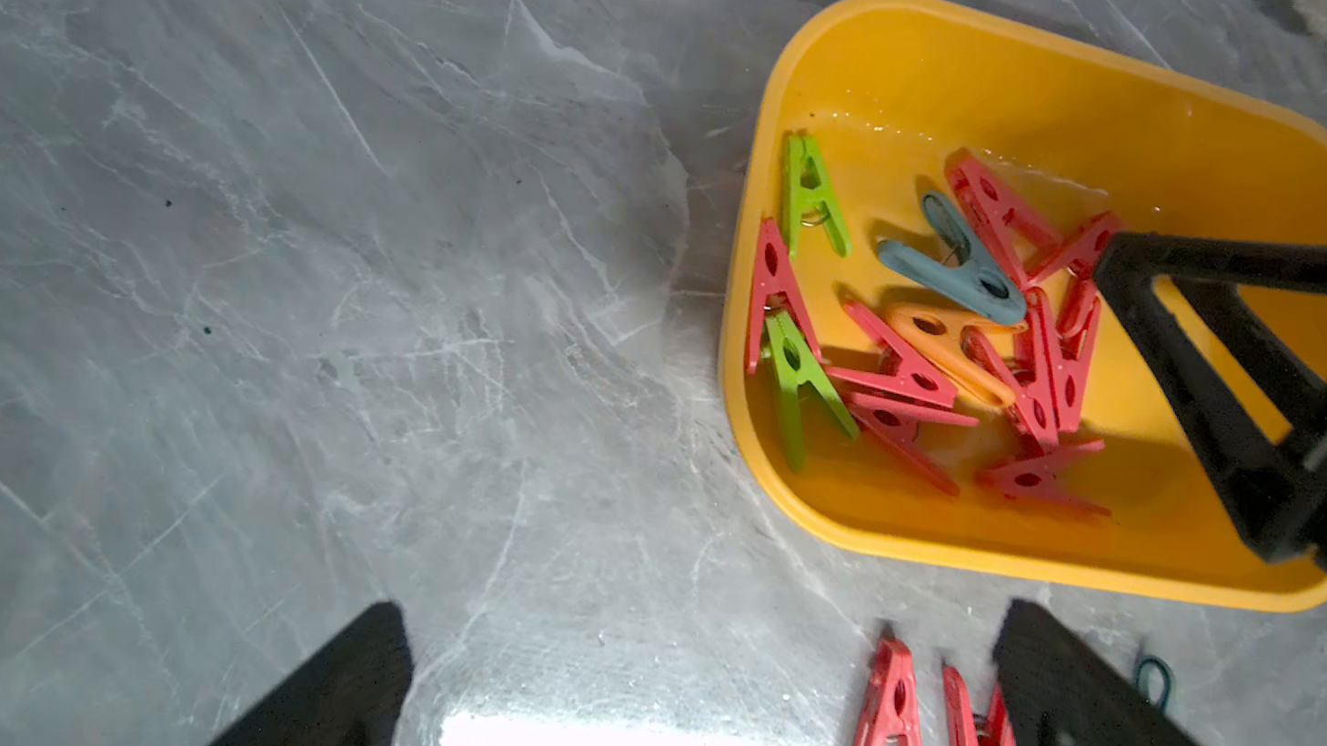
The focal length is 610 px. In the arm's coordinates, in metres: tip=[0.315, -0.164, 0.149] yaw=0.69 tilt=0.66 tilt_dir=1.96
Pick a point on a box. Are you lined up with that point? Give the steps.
Box: at (1004, 560)
Where the gripper would land if lowered straight down: (634, 493)
Error right in the image: about 0.104 m
Error up in the image: about -0.012 m
Image right, in the arm's axes = (cos(yaw), sin(yaw)) = (cos(0.69), sin(0.69)) = (0.771, 0.637)
Image up, in the arm's axes = (-sin(yaw), cos(yaw)) = (-0.637, 0.771)
Move = error right * image right + error up * image up = 0.104 * (0.771, 0.637) + (-0.012) * (-0.637, 0.771) = (0.088, 0.057) m
Goal = tip + move = (0.315, -0.164) + (0.088, 0.057) = (0.403, -0.107) m
Distance to move = sqrt(0.088^2 + 0.057^2) = 0.105 m
Lined up (within 0.02 m)? 0.105 >= 0.02, so no
